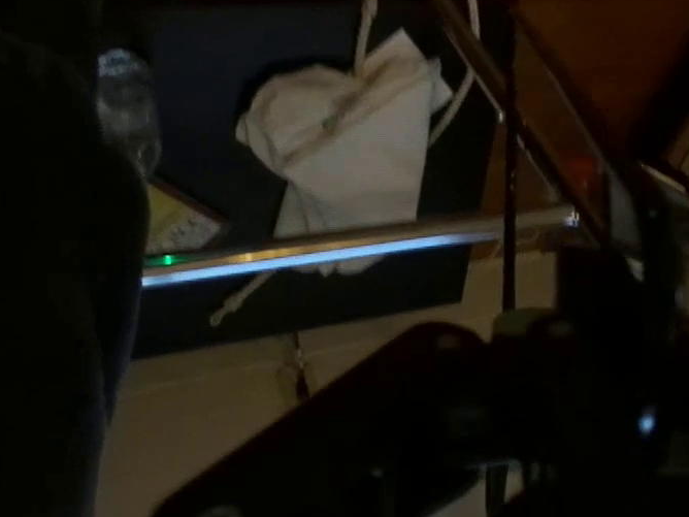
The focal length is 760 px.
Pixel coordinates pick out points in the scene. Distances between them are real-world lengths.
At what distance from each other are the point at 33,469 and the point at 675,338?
0.180 meters

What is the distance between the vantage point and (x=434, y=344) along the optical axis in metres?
0.121

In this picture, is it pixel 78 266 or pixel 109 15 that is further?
pixel 109 15

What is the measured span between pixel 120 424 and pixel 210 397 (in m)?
0.176

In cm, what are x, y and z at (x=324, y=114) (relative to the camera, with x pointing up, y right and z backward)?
(17.7, -2.3, -92.9)

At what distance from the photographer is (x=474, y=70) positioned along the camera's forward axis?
0.765 m

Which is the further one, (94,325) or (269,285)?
(269,285)

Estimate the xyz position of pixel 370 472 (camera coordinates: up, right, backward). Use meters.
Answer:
(-0.028, 0.004, -0.103)

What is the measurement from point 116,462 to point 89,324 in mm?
1344

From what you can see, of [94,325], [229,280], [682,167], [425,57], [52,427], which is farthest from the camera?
[682,167]

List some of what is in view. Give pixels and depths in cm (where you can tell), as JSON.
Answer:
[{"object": "white bag", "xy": [361, 143], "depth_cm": 95.1}, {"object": "hanger", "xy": [511, 173]}]

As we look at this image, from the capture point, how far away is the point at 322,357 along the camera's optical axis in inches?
67.60

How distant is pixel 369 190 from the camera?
3.255 ft

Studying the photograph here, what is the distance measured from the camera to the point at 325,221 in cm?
102.3

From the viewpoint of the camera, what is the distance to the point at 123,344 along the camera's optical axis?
0.288 meters

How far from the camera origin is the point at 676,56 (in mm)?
1658

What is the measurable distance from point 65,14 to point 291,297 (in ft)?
2.297

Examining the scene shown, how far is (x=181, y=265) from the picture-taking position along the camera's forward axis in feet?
1.757
